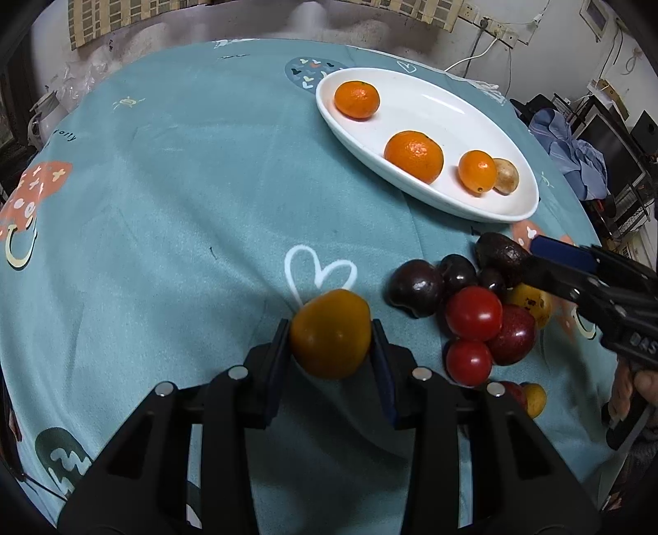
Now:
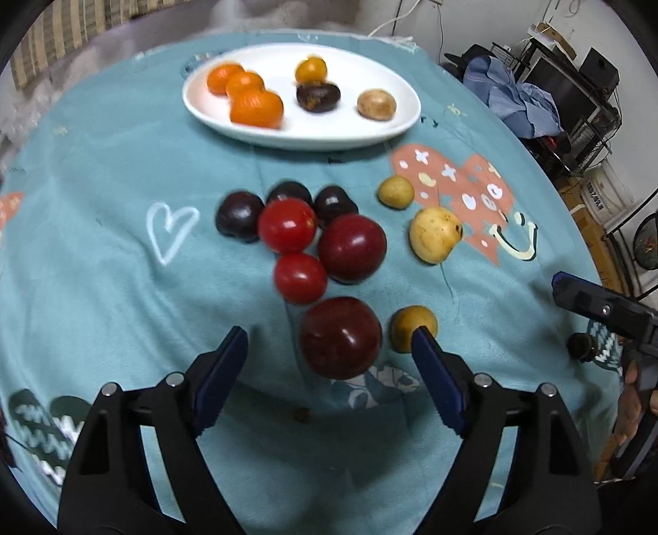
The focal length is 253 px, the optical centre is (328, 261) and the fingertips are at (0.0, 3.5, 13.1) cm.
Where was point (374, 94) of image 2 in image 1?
[503, 164]
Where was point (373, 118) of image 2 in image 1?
[497, 187]
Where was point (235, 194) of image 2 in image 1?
[418, 264]
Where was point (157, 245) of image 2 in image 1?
[301, 300]
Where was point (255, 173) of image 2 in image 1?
[413, 231]
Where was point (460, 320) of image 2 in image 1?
[553, 393]
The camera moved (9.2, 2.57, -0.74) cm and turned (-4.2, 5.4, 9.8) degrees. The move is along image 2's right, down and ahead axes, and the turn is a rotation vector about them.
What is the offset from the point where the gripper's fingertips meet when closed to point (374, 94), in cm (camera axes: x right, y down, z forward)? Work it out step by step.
Same point in image 1: (503, 164)
Lens distortion: too large to triangulate
Estimated depth ~ 21.0 cm
Right of the camera ~ 4.6 cm
Down from the camera ~ -16.8 cm
From the fingertips = (right, down, depth) - fingertips = (4.6, -16.8, 21.0) - (0.0, 3.5, 13.1) = (4.6, -20.3, 7.9) cm
Would the fingertips close on that exact spot? no
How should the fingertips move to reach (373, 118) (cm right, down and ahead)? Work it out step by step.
Same point in image 1: (497, 187)
Lens distortion: too large to triangulate
Estimated depth ~ 22.7 cm
Right of the camera ~ 4.6 cm
Down from the camera ~ -14.7 cm
From the fingertips = (right, down, depth) - fingertips = (4.6, -14.7, 22.7) - (0.0, 3.5, 13.1) = (4.6, -18.2, 9.6) cm
Would the fingertips close on that exact spot? no
